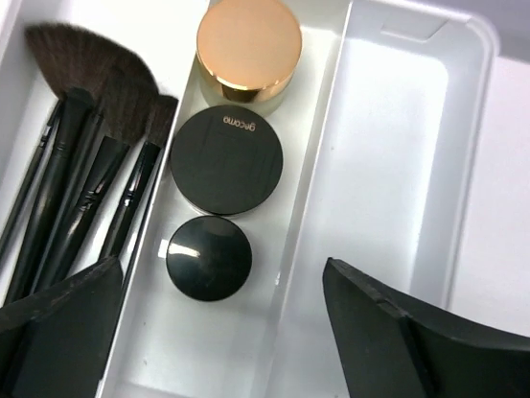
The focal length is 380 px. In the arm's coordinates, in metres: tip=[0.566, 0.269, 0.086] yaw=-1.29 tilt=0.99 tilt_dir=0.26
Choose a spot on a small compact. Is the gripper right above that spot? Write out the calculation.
Small compact: at (209, 258)
Going straight down, the gripper lands at: (218, 265)
Offset right in the picture ≈ -0.005 m
Offset up in the picture ≈ 0.004 m
Picture right, in the arm's axes = (cos(yaw), sin(yaw)) = (cos(-1.29), sin(-1.29)) = (0.277, -0.961)
Picture up, in the arm's axes = (-sin(yaw), cos(yaw)) = (0.961, 0.277)
Move = offset right × picture right + offset up × picture up = -0.005 × (0.277, -0.961) + 0.004 × (0.961, 0.277) = (0.002, 0.006) m
Target = tip + move = (0.566, 0.269) + (0.002, 0.006) = (0.568, 0.275) m
Distance to move = √(0.002² + 0.006²) = 0.006 m
Lined up (within 0.02 m)? 0.006 < 0.02, so yes
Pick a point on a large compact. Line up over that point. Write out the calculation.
Large compact: at (225, 162)
Going straight down, the gripper lands at: (218, 265)
Offset right in the picture ≈ 0.004 m
Offset up in the picture ≈ 0.056 m
Picture right, in the arm's axes = (cos(yaw), sin(yaw)) = (cos(-1.29), sin(-1.29)) = (0.277, -0.961)
Picture up, in the arm's axes = (-sin(yaw), cos(yaw)) = (0.961, 0.277)
Move = offset right × picture right + offset up × picture up = 0.004 × (0.277, -0.961) + 0.056 × (0.961, 0.277) = (0.055, 0.012) m
Target = tip + move = (0.566, 0.269) + (0.055, 0.012) = (0.621, 0.281) m
Distance to move = √(0.055² + 0.012²) = 0.056 m
Lined up before moving (within 0.02 m)? 0.056 ≥ 0.02, so no
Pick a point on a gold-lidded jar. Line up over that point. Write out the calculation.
Gold-lidded jar: at (248, 44)
Going straight down, the gripper lands at: (218, 265)
Offset right in the picture ≈ 0.015 m
Offset up in the picture ≈ 0.114 m
Picture right, in the arm's axes = (cos(yaw), sin(yaw)) = (cos(-1.29), sin(-1.29)) = (0.277, -0.961)
Picture up, in the arm's axes = (-sin(yaw), cos(yaw)) = (0.961, 0.277)
Move = offset right × picture right + offset up × picture up = 0.015 × (0.277, -0.961) + 0.114 × (0.961, 0.277) = (0.114, 0.017) m
Target = tip + move = (0.566, 0.269) + (0.114, 0.017) = (0.680, 0.286) m
Distance to move = √(0.114² + 0.017²) = 0.115 m
Lined up before moving (within 0.02 m)? 0.115 ≥ 0.02, so no
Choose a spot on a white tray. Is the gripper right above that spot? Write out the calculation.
White tray: at (465, 175)
Going straight down, the gripper lands at: (218, 265)
Offset right in the picture ≈ 0.135 m
Offset up in the picture ≈ 0.049 m
Picture right, in the arm's axes = (cos(yaw), sin(yaw)) = (cos(-1.29), sin(-1.29)) = (0.277, -0.961)
Picture up, in the arm's axes = (-sin(yaw), cos(yaw)) = (0.961, 0.277)
Move = offset right × picture right + offset up × picture up = 0.135 × (0.277, -0.961) + 0.049 × (0.961, 0.277) = (0.084, -0.116) m
Target = tip + move = (0.566, 0.269) + (0.084, -0.116) = (0.650, 0.153) m
Distance to move = √(0.084² + (-0.116)²) = 0.143 m
Lined up (within 0.02 m)? 0.143 ≥ 0.02, so no
